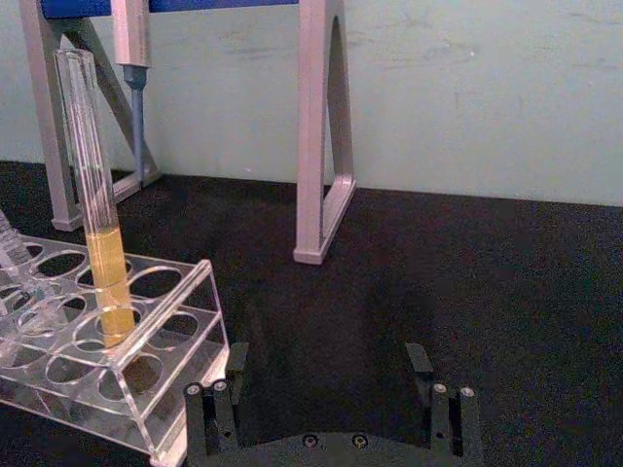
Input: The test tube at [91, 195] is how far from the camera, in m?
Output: 0.213 metres
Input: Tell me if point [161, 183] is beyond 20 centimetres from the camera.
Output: Yes
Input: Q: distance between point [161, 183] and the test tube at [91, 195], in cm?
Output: 31.9 centimetres
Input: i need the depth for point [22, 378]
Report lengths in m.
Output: 0.203 metres
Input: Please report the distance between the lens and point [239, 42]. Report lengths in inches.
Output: 17.3 inches
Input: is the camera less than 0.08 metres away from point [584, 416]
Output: No
